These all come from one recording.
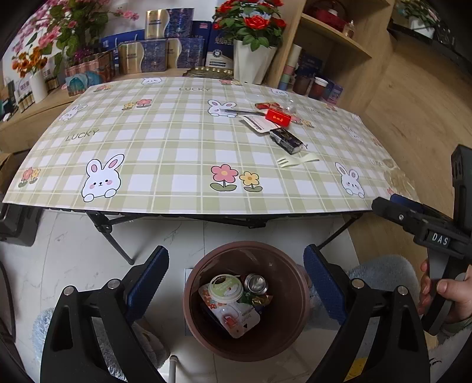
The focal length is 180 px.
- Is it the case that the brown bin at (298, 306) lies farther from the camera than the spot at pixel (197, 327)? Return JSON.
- {"estimate": true}
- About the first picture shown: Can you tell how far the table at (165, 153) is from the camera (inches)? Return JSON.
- {"estimate_in": 11.1}
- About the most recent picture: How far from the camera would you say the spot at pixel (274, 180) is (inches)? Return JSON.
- {"estimate_in": 11.5}
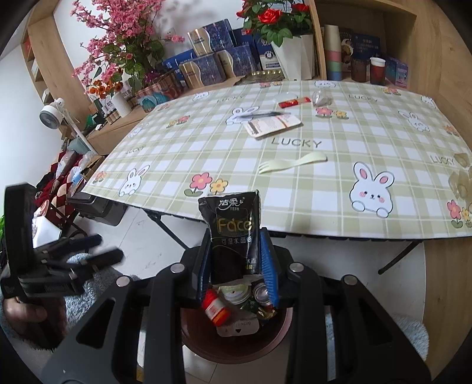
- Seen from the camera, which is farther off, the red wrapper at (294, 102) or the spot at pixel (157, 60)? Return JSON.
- {"estimate": "spot at pixel (157, 60)"}
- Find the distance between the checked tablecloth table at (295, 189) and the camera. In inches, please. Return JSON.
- {"estimate_in": 9.8}
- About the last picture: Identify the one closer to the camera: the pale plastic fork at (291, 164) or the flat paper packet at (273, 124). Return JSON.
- {"estimate": "pale plastic fork"}
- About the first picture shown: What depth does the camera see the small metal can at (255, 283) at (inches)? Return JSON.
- {"estimate_in": 17.1}
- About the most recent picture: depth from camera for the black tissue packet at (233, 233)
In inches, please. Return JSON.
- {"estimate_in": 4.5}
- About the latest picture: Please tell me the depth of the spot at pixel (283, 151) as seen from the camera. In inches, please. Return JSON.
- {"estimate_in": 12.1}
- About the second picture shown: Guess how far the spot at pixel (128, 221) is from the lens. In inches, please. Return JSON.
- {"estimate_in": 40.5}
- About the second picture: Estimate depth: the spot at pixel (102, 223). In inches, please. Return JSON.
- {"estimate_in": 43.6}
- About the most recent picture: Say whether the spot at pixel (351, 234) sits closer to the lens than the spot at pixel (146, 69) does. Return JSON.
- {"estimate": true}
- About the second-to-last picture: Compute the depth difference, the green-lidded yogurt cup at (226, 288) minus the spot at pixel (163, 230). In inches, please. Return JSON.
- {"estimate_in": -11.7}
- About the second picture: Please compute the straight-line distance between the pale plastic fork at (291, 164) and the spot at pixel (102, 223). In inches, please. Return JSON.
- {"estimate_in": 56.4}
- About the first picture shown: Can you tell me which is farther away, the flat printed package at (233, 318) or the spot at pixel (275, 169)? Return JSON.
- {"estimate": "flat printed package at (233, 318)"}
